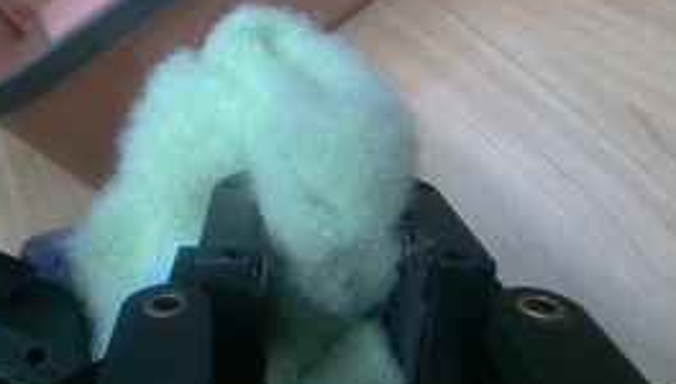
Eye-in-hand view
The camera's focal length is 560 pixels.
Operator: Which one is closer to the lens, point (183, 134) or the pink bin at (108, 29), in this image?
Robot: point (183, 134)
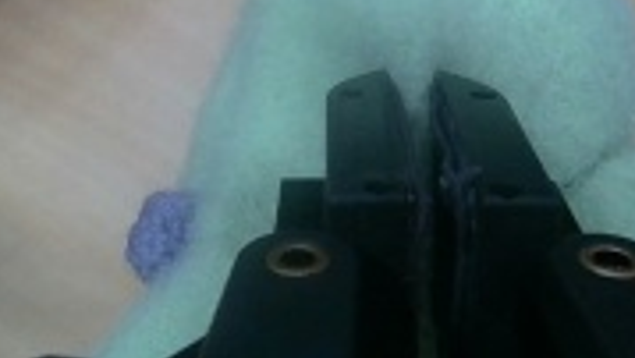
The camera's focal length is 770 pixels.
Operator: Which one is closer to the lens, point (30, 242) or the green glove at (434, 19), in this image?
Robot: green glove at (434, 19)
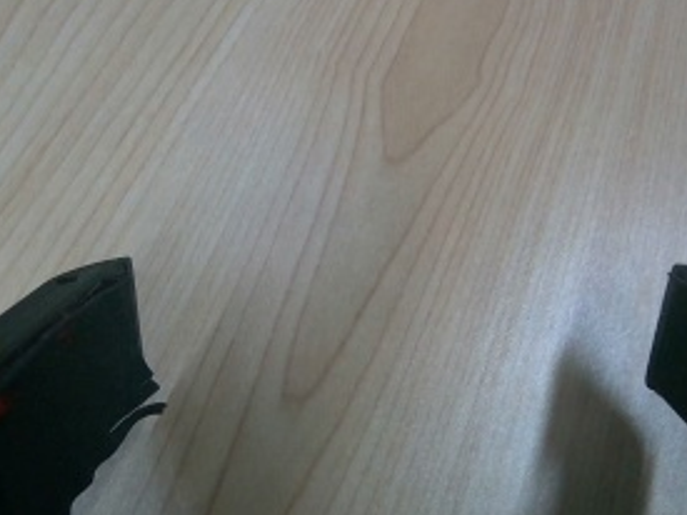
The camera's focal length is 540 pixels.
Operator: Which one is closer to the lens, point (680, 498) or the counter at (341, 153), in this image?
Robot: point (680, 498)
